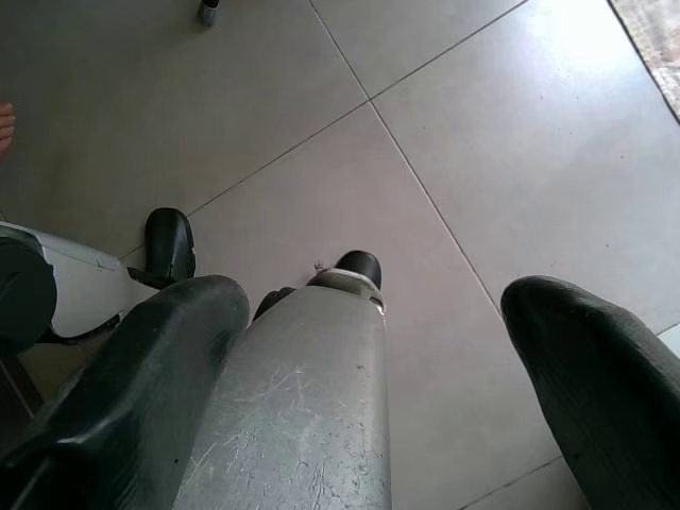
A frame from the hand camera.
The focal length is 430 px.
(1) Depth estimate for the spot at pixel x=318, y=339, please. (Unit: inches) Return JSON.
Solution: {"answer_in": 6.4}
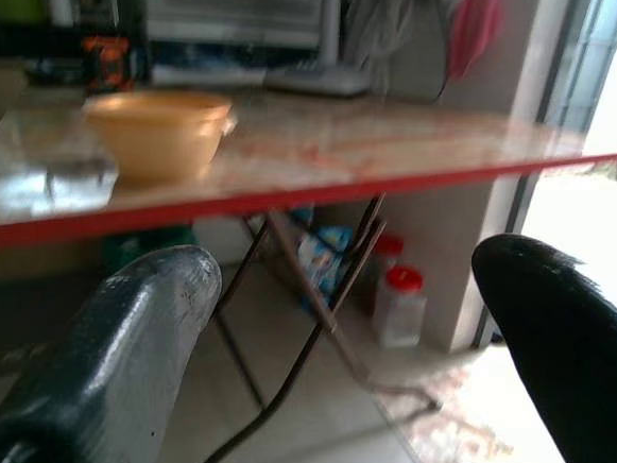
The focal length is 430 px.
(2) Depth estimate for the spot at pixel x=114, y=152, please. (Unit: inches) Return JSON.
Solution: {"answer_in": 14.5}
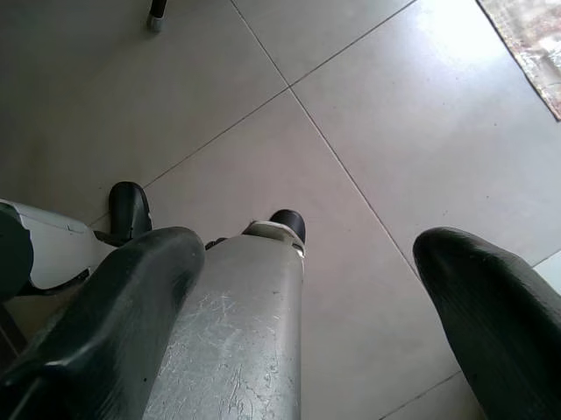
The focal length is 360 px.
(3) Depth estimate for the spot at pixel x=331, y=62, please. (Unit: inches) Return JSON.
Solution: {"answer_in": 24.4}
